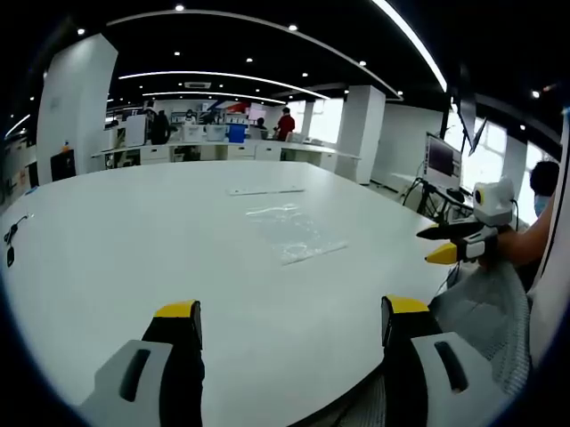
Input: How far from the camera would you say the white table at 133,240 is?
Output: 28.6 cm
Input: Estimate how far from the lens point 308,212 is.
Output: 55.0 cm
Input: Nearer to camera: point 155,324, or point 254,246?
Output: Point 155,324
